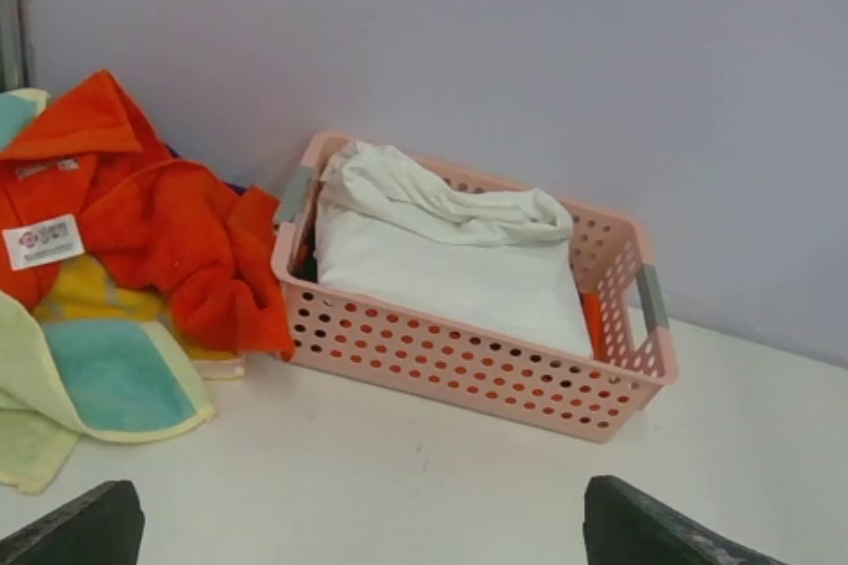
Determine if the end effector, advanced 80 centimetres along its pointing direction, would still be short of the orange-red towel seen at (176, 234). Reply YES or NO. NO
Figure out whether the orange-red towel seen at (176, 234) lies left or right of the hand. left
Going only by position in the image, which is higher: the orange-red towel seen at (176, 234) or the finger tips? the orange-red towel seen at (176, 234)
